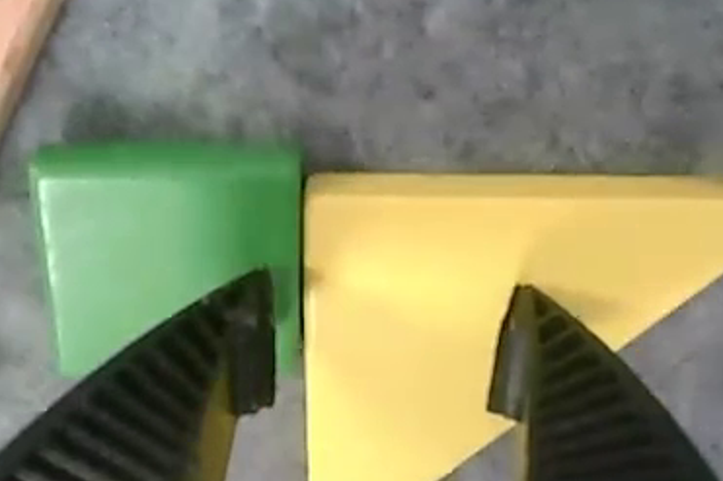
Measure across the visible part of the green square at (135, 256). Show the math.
Actual size ~ 3.4 cm
Endpoints: (43, 259), (299, 252)
Apparent size = sqrt((299 - 43)**2 + (259 - 252)**2) = 256 px
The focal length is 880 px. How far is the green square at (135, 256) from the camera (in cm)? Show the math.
Distance = focal length * actual size / apparent size = 880 * 3.4 / 256 = 11.7 cm
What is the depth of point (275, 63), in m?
0.12
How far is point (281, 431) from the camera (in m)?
0.14
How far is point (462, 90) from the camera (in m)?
0.12
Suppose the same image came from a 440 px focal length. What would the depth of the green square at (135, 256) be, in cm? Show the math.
Distance = focal length * actual size / apparent size = 440 * 3.4 / 256 = 5.8 cm
